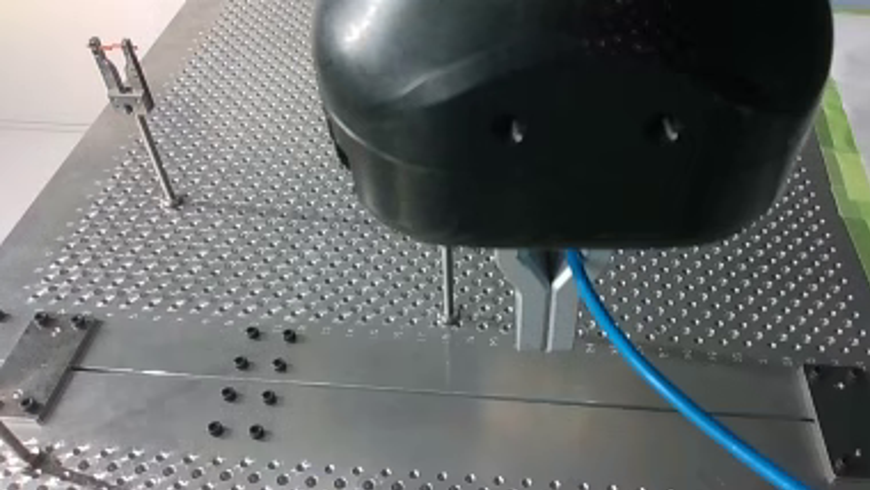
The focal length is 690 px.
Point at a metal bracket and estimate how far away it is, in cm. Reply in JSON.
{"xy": [56, 335], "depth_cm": 56.3}
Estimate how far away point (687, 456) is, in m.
0.508
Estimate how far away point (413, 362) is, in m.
0.560
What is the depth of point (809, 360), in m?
0.569
